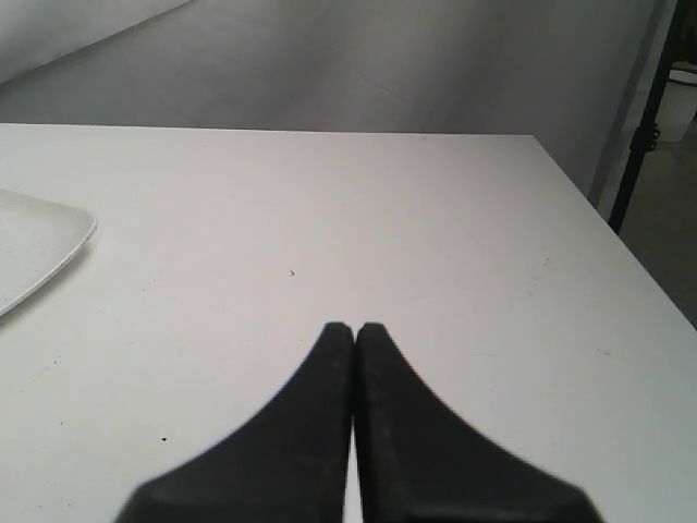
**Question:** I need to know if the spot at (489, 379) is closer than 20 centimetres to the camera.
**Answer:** No.

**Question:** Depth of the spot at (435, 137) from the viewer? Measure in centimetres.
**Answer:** About 65.8 centimetres.

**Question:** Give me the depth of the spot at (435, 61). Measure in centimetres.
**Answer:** About 89.0 centimetres.

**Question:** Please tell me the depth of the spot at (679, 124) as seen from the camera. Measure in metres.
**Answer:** About 2.435 metres.

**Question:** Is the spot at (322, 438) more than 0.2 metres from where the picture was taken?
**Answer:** No.

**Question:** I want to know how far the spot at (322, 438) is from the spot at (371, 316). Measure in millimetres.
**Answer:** About 321 millimetres.

